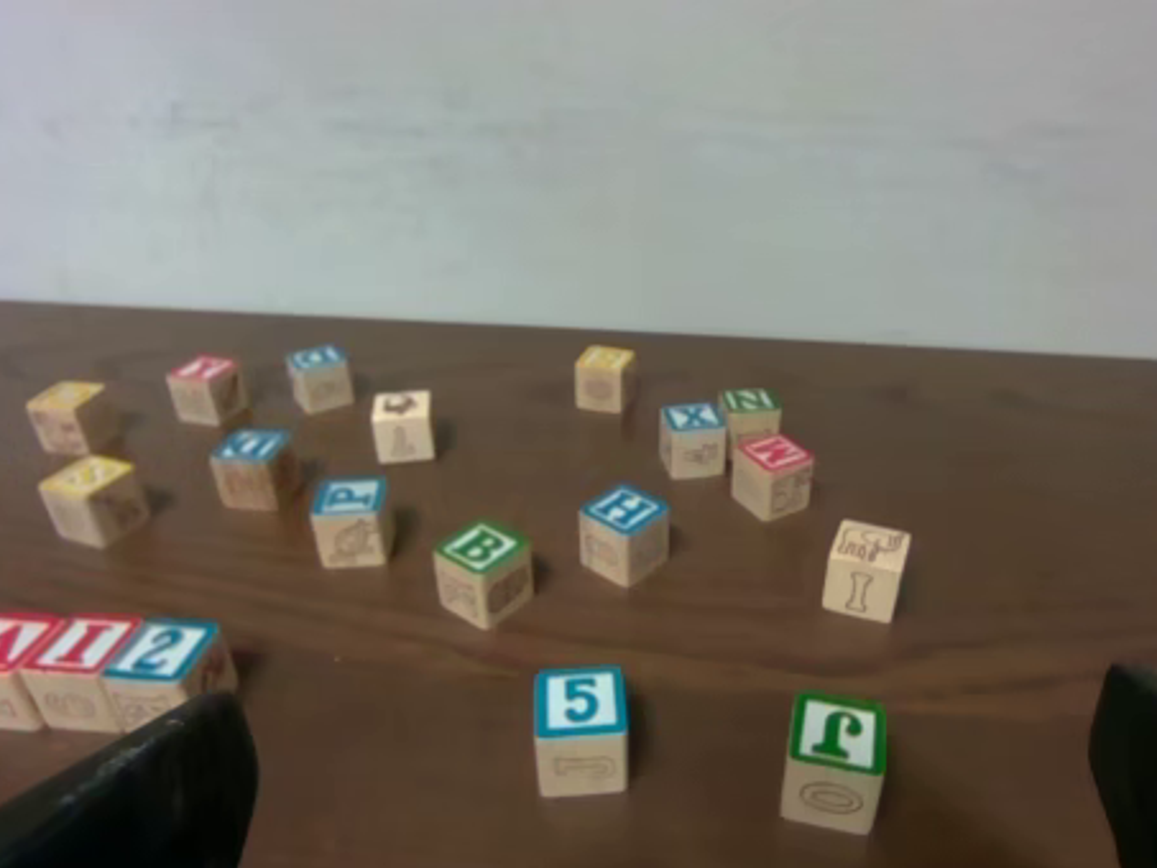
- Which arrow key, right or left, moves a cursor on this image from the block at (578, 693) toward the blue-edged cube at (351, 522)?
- left
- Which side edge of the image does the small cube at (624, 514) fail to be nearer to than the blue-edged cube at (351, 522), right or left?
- left
